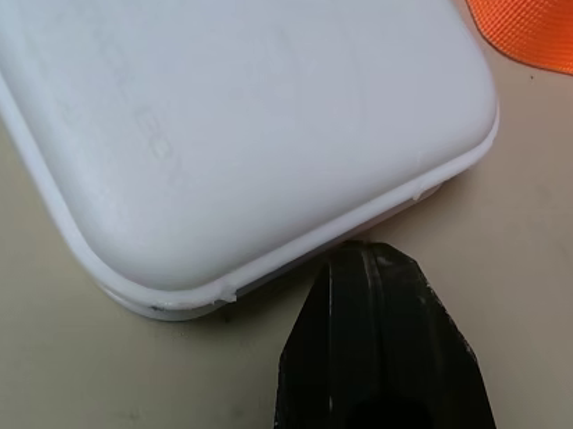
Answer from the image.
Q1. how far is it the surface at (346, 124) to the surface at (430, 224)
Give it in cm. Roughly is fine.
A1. Somewhere around 4 centimetres.

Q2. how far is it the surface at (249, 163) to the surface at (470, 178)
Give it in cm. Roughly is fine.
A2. Somewhere around 6 centimetres.

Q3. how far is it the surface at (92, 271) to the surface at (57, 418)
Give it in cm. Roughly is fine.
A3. Somewhere around 3 centimetres.

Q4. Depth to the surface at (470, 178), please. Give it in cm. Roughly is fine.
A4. I'd say 13 centimetres.

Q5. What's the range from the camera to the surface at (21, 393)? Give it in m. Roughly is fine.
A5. 0.10 metres from the camera.

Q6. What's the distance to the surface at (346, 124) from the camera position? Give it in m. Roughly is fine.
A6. Roughly 0.10 metres from the viewpoint.

